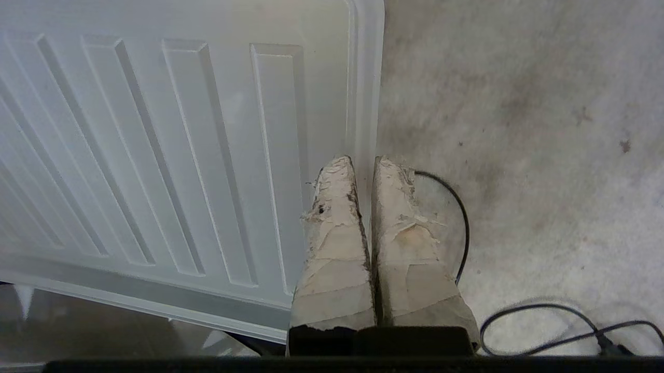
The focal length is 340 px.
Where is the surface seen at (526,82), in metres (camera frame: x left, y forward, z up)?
(-0.305, 0.513, 0.165)

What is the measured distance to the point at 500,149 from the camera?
525mm

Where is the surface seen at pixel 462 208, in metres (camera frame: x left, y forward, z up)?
(-0.213, 0.536, -0.034)

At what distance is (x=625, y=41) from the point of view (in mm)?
500

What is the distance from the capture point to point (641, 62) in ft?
1.65

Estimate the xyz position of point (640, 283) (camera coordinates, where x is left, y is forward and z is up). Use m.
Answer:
(-0.517, 0.548, -0.161)

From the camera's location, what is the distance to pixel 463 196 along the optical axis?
535 mm

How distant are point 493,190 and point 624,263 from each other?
256mm

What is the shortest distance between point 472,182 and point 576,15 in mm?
296

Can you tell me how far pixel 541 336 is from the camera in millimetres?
565

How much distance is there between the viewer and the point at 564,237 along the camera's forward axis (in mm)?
537

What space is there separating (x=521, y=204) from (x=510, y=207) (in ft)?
0.06

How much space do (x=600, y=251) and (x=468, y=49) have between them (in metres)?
0.40

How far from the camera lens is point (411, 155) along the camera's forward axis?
21.06 inches

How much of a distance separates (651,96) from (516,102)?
20.7cm

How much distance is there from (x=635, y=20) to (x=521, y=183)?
0.963ft

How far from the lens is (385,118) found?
0.53 m

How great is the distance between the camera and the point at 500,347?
1.891 feet
